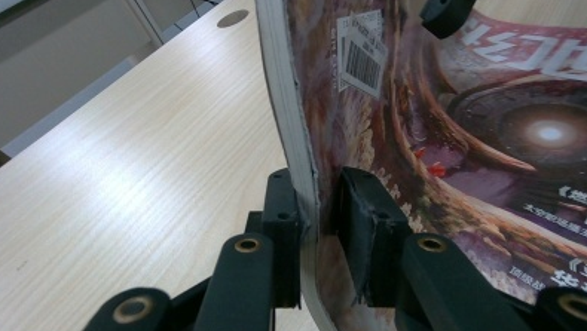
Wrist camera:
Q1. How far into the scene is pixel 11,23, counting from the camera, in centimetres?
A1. 112.8 centimetres

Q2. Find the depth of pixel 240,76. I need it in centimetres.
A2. 33.7 centimetres

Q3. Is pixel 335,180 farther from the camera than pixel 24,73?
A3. no

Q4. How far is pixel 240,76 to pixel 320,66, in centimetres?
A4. 26.9 centimetres

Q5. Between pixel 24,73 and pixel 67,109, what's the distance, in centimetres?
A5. 18.0 centimetres

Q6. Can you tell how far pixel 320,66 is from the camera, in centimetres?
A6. 8.4 centimetres

